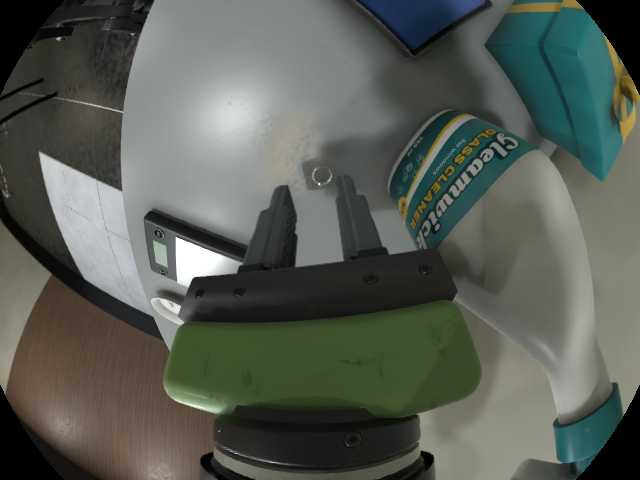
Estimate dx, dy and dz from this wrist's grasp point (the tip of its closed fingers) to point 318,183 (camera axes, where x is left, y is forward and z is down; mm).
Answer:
(-2, 30, -18)

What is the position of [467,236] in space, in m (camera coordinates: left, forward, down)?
(-0.071, 0.084, -0.002)

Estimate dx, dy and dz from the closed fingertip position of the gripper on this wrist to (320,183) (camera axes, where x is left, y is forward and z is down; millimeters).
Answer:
(-4, 30, -18)

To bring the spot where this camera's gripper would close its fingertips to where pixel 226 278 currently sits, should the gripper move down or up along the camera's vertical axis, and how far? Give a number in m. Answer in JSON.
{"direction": "down", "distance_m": 0.045}

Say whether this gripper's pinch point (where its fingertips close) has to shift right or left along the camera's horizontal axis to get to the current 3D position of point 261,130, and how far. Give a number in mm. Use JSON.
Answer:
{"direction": "left", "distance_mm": 44}

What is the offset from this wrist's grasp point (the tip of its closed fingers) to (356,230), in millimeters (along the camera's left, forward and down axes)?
(-20, -57, 27)

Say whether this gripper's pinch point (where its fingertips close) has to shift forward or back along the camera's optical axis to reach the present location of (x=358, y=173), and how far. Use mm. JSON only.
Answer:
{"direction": "forward", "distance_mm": 28}

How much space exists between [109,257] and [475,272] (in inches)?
109.25

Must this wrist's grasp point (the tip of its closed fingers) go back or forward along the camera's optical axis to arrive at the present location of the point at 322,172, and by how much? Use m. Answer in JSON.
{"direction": "forward", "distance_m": 0.028}

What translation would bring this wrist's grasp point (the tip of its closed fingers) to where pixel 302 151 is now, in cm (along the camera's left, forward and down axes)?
(1.1, 1.3, -4.2)

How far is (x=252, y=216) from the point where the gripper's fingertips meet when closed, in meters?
0.09

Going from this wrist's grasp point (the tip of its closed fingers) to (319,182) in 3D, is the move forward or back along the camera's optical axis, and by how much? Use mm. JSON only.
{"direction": "forward", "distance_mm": 30}

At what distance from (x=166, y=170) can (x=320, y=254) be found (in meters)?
0.19

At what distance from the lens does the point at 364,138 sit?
0.16m

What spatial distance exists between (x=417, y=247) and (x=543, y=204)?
3.25 inches

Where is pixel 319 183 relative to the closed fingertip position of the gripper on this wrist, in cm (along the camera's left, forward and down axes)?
(-0.3, 3.0, -1.8)

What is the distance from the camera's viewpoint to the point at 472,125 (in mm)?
97

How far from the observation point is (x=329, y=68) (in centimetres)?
11.9

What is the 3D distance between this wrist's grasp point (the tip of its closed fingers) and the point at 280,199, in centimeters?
3.1

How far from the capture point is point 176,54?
0.09 m
